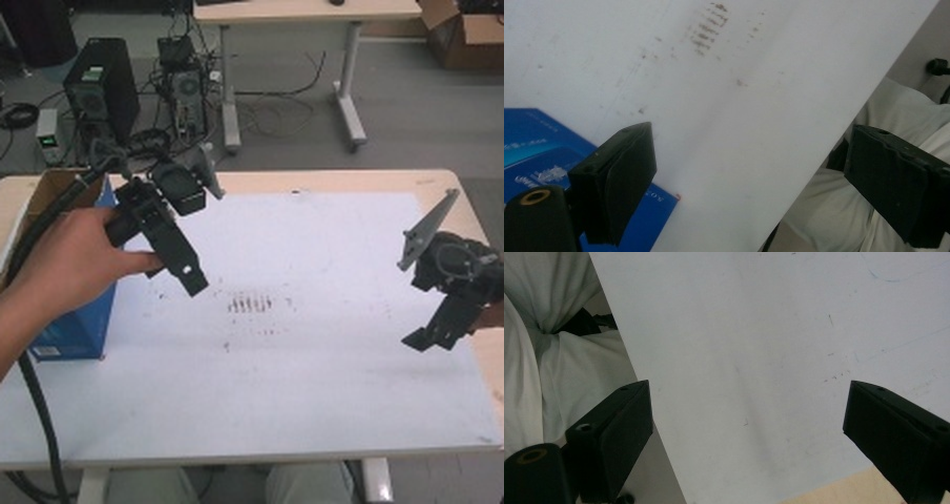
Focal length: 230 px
Q: what's the real distance the blue box at (x=535, y=152) to the spot at pixel (x=636, y=224)
Answer in inches. Leave out the unit.
A: 5.2
Q: Between the blue box at (x=535, y=152) and the spot at pixel (x=570, y=67), which is further from where the shot was taken?
A: spot at pixel (x=570, y=67)
Q: i need the depth for the spot at pixel (x=712, y=172)
Answer in inches. Leave out the unit.
A: 13.1
Q: please estimate depth for the spot at pixel (x=646, y=38)
Answer in inches. Leave out the unit.
A: 12.3
Q: What's the straight distance from the spot at pixel (x=808, y=44) over to the spot at pixel (x=646, y=38), in inches? Leave out the unit.
A: 8.7
Q: Report the depth value at the spot at pixel (x=842, y=182). Answer in inches. Leave out the unit.
A: 19.5
